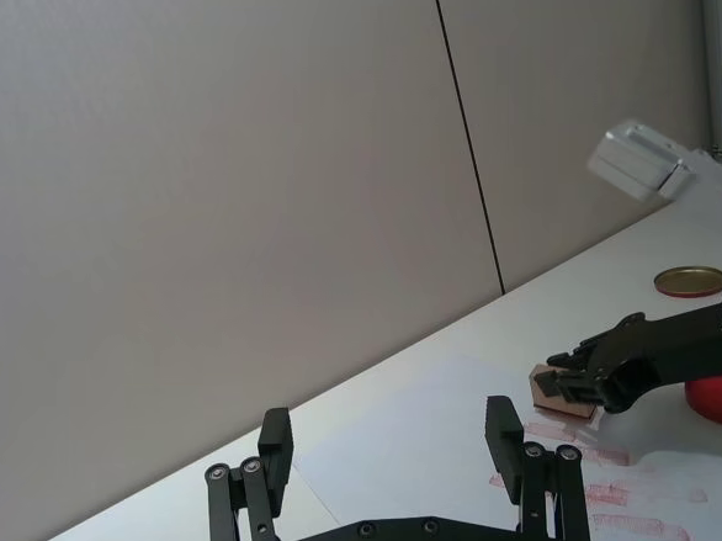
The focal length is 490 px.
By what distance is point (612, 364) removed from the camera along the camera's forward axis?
1.001 feet

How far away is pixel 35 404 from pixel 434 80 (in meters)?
0.496

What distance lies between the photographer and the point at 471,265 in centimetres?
59.4

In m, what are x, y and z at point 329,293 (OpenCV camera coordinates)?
(-0.033, 0.025, 0.518)

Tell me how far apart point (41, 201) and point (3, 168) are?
3.5 cm

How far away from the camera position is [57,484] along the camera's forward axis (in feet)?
1.421

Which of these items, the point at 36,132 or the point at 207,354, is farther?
the point at 207,354

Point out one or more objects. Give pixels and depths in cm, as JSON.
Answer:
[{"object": "stamp", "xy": [563, 407], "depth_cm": 38.1}]

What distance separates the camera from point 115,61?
394mm

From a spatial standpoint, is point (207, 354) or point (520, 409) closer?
point (520, 409)

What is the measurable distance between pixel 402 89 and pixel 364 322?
256 millimetres

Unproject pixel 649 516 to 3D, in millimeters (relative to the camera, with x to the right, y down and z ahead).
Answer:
(170, 145, 287)

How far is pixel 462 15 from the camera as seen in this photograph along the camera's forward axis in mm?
529

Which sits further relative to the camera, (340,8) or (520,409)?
(340,8)

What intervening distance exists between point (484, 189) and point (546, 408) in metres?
0.283

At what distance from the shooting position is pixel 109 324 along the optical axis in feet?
1.410

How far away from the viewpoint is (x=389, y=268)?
545 mm

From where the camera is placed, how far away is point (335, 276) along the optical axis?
0.518 meters
